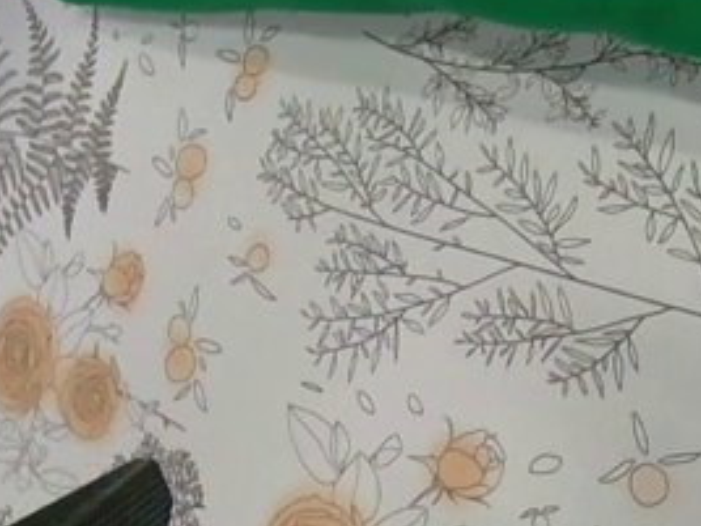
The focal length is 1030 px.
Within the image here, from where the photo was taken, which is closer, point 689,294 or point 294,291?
point 689,294

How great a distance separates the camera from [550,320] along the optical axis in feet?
0.773

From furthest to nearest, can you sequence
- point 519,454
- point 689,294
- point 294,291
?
point 294,291
point 519,454
point 689,294

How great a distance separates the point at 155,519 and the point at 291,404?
13.7 centimetres

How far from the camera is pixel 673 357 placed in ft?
0.706

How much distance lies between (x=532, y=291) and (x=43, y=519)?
0.145 m

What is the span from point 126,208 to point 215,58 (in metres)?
0.056

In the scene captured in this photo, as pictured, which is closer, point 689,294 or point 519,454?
point 689,294

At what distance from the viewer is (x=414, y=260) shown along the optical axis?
26.3 cm

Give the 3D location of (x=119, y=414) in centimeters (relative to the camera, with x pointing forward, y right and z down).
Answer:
(32.6, -7.1, 4.8)

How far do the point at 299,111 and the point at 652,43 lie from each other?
120 mm

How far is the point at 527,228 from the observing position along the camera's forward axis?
244mm

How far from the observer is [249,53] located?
31.2cm

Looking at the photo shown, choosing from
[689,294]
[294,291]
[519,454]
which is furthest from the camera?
[294,291]

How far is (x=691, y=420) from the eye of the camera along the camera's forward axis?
210 millimetres

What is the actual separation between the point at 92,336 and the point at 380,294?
11.5 centimetres

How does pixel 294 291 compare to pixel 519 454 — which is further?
pixel 294 291

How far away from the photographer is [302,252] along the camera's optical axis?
11.33 inches

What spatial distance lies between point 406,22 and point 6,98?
17.8cm

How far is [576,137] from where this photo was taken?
23.8 cm

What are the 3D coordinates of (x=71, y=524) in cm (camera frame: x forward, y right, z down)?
(11.7, -3.1, 3.0)

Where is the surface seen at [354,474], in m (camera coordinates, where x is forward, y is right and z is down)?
(0.265, 0.001, 0.055)

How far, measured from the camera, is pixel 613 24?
0.201 m
